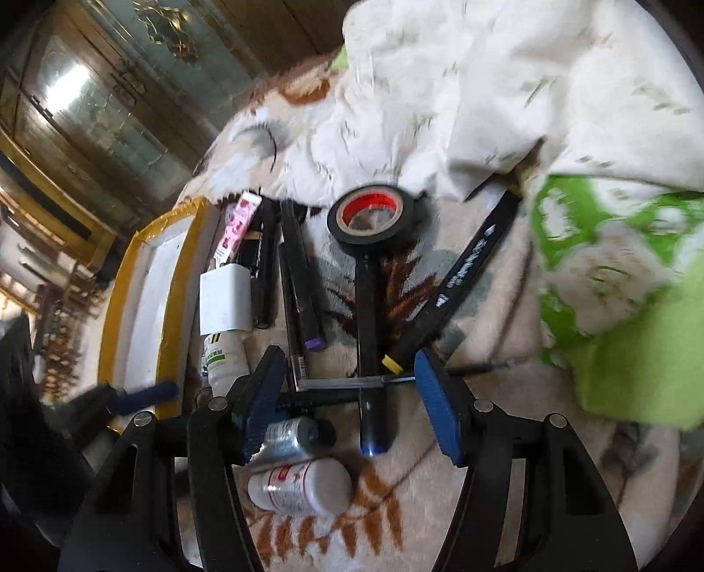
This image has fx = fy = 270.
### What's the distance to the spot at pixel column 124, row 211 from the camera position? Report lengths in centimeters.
Approximately 168.6 cm

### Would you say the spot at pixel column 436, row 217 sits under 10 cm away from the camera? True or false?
False

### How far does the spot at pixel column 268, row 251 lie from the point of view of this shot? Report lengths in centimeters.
Approximately 22.9 cm

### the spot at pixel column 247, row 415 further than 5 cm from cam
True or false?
True

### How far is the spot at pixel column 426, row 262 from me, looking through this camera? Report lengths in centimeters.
Approximately 17.2 cm

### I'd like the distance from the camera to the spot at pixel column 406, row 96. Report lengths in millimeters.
Approximately 161 mm

